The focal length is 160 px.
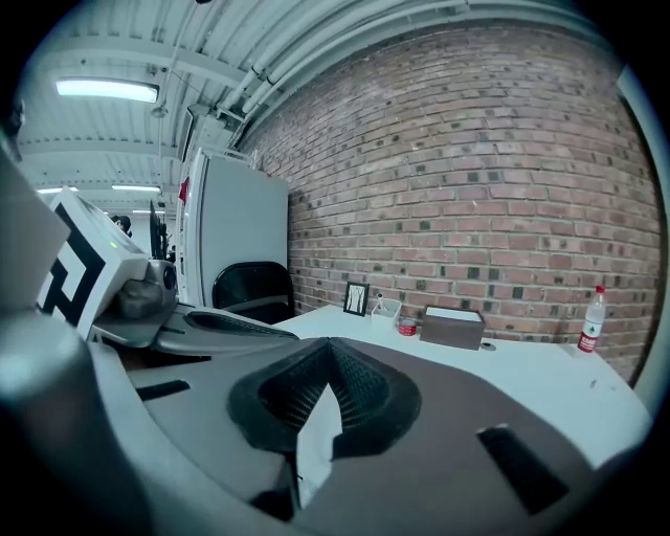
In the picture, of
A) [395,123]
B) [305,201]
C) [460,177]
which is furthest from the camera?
[305,201]

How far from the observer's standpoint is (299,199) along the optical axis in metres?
0.976

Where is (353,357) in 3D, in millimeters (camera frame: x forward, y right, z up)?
(77, 11, -51)

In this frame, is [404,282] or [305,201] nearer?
[404,282]

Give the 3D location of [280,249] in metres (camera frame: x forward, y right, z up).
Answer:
(0.918, -0.318, 0.082)

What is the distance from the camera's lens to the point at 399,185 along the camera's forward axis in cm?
59.6

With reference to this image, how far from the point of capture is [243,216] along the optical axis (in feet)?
2.382

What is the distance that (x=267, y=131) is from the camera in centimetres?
127.1

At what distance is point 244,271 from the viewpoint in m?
0.707

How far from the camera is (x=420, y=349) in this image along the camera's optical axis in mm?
420

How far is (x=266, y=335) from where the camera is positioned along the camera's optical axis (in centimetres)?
10.8

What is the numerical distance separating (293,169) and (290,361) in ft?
3.965

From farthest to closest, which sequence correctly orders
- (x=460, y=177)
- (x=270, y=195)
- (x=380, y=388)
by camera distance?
(x=270, y=195), (x=460, y=177), (x=380, y=388)

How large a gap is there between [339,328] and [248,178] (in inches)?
33.90

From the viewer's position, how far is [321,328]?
1.929 feet

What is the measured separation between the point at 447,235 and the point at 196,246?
3.347 ft

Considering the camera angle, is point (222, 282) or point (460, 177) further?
point (222, 282)

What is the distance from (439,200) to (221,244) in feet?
3.102

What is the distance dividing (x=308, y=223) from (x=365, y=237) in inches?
15.63

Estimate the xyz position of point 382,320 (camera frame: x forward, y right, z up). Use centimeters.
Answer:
(55.0, 18.4, -21.3)

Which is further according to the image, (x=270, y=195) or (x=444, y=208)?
(x=270, y=195)

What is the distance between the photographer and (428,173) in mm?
518

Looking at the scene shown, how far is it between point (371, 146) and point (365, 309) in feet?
2.572
